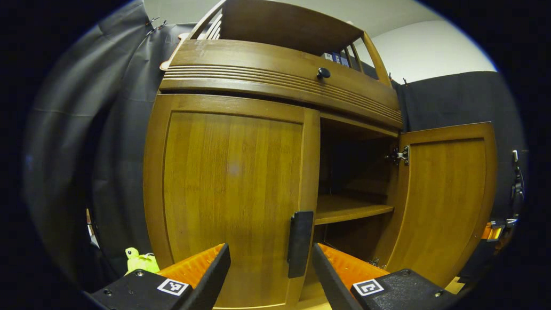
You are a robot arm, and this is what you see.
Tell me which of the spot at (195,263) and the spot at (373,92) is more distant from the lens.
the spot at (373,92)
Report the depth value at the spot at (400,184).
348 mm
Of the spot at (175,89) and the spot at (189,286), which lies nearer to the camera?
the spot at (189,286)
